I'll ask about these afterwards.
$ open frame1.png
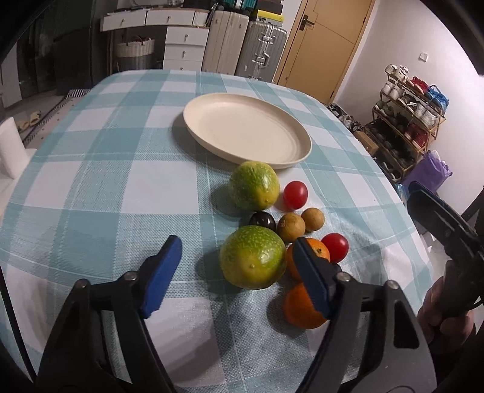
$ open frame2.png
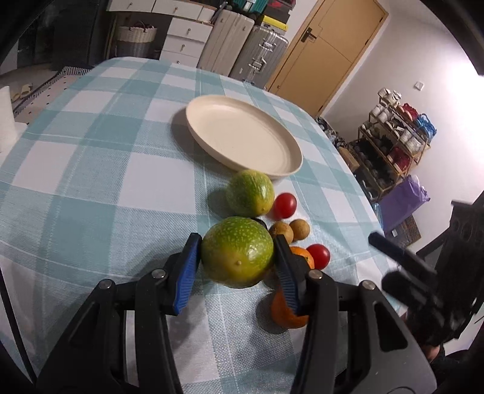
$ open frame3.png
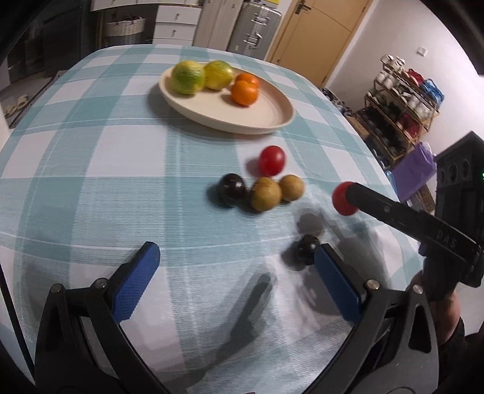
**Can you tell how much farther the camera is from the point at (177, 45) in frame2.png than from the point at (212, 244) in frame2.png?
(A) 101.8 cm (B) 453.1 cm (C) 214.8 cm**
(A) 101.8 cm

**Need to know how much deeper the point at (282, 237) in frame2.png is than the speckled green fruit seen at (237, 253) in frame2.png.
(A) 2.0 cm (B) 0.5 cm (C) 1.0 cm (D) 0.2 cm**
(A) 2.0 cm

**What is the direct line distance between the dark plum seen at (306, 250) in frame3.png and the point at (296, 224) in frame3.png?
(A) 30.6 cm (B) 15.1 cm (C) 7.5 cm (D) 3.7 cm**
(D) 3.7 cm

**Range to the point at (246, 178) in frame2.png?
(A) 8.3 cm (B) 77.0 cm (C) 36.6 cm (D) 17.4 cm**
(D) 17.4 cm

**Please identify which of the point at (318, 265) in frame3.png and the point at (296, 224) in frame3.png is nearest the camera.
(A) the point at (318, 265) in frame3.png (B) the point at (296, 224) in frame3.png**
(A) the point at (318, 265) in frame3.png

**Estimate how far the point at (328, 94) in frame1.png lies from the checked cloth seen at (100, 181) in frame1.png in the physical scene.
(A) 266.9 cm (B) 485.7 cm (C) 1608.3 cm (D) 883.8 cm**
(A) 266.9 cm

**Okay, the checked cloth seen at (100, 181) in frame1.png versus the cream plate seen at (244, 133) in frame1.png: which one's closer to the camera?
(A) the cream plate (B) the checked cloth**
(B) the checked cloth

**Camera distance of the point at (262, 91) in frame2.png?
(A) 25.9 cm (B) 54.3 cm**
(B) 54.3 cm

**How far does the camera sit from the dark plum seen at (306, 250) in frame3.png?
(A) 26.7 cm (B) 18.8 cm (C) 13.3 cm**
(C) 13.3 cm

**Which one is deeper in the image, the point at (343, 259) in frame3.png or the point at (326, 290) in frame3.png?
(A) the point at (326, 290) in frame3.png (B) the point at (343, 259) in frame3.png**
(B) the point at (343, 259) in frame3.png

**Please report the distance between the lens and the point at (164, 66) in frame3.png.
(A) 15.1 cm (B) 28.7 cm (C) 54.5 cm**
(B) 28.7 cm

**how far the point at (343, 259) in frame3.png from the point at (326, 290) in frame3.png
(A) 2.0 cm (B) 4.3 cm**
(B) 4.3 cm

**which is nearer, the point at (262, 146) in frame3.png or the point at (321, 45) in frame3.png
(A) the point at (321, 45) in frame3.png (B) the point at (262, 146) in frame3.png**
(B) the point at (262, 146) in frame3.png

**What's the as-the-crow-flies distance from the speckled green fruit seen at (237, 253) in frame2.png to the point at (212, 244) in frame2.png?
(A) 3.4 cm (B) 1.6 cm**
(B) 1.6 cm

